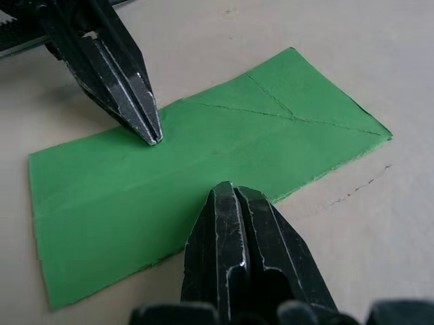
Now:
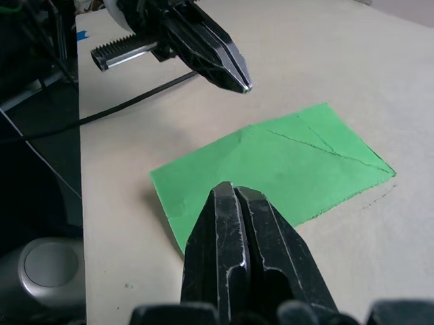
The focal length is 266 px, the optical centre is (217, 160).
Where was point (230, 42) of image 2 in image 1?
moved
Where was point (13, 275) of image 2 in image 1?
out of view
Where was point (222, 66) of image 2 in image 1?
moved
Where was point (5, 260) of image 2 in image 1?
out of view
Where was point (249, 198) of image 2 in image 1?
on the gripper
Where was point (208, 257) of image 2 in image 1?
on the gripper
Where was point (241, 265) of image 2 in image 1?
on the gripper
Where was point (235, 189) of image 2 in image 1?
on the gripper
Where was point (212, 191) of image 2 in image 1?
on the gripper
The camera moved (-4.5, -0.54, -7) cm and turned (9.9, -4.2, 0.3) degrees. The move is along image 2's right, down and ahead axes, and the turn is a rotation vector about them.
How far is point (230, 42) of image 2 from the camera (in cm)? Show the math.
Same point in image 1: it moved, so can't triangulate
Depth by eye ≈ 17.0 cm
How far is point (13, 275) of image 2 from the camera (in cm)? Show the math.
Same point in image 1: out of view, so can't triangulate
Depth by eye ≈ 29.7 cm
